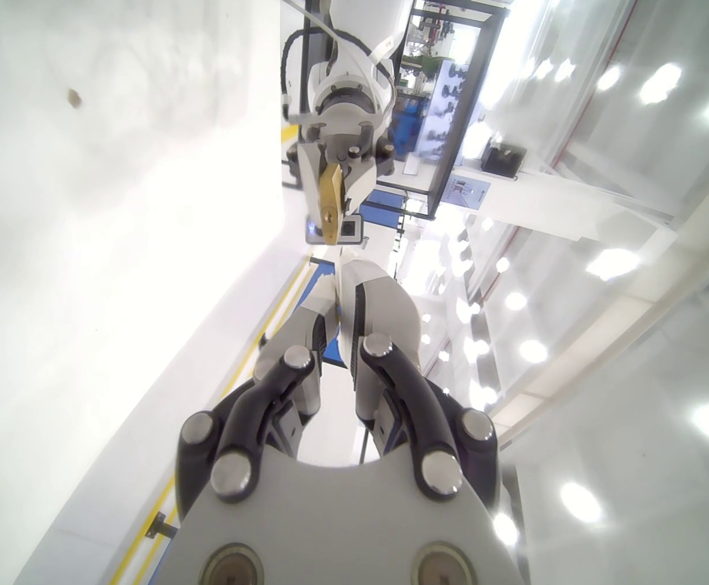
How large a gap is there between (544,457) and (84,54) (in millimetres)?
5331

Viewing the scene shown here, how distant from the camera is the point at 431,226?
5372 millimetres

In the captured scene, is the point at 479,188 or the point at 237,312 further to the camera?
the point at 479,188

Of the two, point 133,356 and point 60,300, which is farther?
point 133,356

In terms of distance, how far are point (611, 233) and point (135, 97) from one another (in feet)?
15.98

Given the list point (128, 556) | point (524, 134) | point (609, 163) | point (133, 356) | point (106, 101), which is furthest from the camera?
point (524, 134)

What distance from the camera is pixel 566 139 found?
13.498ft

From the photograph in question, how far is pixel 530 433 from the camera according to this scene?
13.891 feet

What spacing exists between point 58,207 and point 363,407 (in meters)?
0.30

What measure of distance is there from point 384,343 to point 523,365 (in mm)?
5217

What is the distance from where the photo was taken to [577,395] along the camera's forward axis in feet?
12.58

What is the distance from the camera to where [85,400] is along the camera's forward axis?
0.28m

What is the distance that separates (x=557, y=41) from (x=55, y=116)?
6254mm

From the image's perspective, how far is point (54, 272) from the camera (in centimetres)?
22.1

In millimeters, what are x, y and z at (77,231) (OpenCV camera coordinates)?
(-255, -56, 234)

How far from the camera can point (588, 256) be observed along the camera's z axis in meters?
3.80

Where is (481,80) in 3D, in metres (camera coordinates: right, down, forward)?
(0.519, -0.866, 1.084)

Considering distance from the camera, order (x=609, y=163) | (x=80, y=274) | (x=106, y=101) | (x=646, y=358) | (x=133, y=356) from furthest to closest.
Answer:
(x=609, y=163) > (x=646, y=358) > (x=133, y=356) > (x=80, y=274) > (x=106, y=101)

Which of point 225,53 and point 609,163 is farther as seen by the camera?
point 609,163

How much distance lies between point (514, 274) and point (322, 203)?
565.3cm

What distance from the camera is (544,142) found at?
4358mm

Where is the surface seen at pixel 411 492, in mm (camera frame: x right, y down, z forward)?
(12, 42, 58)

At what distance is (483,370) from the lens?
16.169ft
